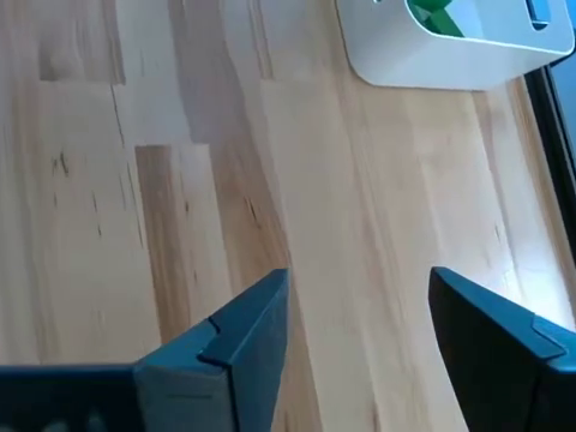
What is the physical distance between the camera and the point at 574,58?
2.011m

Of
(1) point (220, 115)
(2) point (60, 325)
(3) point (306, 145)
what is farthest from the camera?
(3) point (306, 145)

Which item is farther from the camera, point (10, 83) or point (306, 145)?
point (306, 145)

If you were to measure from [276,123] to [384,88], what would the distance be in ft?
0.366

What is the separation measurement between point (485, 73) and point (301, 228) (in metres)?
0.223

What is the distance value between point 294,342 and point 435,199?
0.173m

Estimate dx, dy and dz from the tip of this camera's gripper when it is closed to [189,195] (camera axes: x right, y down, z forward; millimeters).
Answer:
(-83, -32, 145)

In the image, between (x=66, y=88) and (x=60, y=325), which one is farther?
(x=66, y=88)

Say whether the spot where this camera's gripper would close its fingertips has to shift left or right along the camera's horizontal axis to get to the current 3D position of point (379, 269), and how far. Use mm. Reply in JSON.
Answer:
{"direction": "right", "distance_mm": 49}

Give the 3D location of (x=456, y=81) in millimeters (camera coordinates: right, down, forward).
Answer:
(153, -123, 339)

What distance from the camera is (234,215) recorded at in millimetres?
261

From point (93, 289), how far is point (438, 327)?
0.635 feet

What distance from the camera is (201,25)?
27.9 centimetres

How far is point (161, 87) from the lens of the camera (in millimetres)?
260

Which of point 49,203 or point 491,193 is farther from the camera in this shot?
point 491,193

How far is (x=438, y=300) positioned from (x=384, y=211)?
21.8cm

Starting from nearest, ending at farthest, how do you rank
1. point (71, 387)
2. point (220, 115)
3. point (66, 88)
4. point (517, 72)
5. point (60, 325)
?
point (71, 387) → point (60, 325) → point (66, 88) → point (220, 115) → point (517, 72)

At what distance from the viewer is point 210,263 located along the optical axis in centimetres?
24.9

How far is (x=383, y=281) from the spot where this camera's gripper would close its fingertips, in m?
0.196

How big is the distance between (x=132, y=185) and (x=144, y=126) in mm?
39

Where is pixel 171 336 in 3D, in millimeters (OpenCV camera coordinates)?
(-67, 70, 233)

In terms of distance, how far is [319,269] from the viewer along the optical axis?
0.276 meters

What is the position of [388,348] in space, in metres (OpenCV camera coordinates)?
(0.075, 0.099, 0.284)

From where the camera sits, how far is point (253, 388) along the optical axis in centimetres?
7.2

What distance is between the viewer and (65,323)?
216 mm

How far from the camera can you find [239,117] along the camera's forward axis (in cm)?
27.6

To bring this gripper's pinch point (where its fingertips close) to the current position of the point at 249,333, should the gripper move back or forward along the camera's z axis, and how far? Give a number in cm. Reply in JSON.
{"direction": "back", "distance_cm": 3.8}
